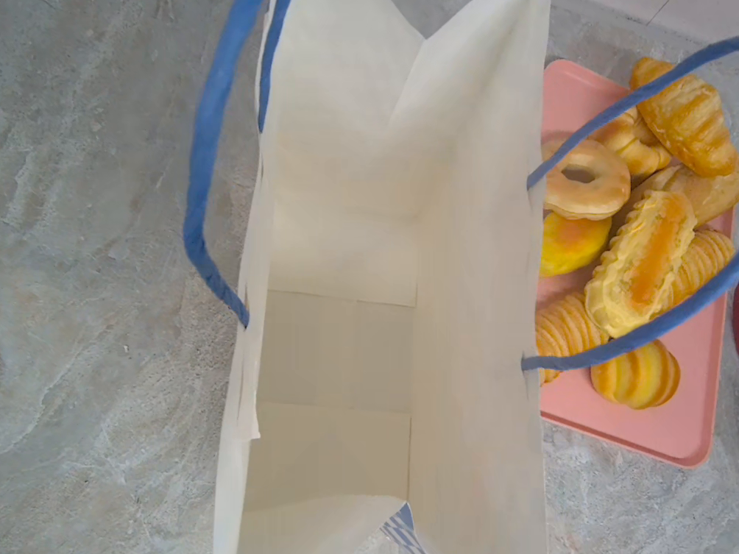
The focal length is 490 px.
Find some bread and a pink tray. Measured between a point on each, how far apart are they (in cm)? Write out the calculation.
Bread: at (631, 285), depth ≈ 45.9 cm
Pink tray: at (670, 432), depth ≈ 50.9 cm
Difference in the image plane ≈ 15.5 cm
Depth difference = 50.9 - 45.9 = 5.0 cm
Straight-line distance = sqrt(difference in the image plane^2 + depth difference^2) = sqrt(15.5^2 + 5.0^2) = 16.3 cm
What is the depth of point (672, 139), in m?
0.507
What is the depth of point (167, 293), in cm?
42.0
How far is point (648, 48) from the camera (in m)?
0.596
